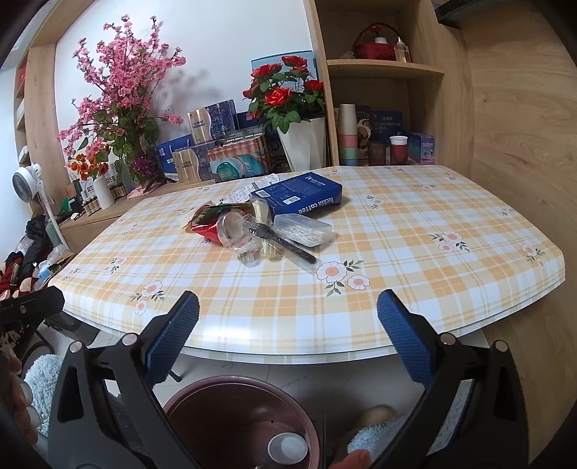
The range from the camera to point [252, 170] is 0.728m.
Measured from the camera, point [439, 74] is 0.471m away.
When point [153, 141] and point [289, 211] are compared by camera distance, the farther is point [153, 141].
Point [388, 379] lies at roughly 0.513m from the camera.
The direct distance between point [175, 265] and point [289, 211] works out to 0.216m.
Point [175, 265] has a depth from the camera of 0.335m.
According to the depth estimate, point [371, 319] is 0.205m from the camera.
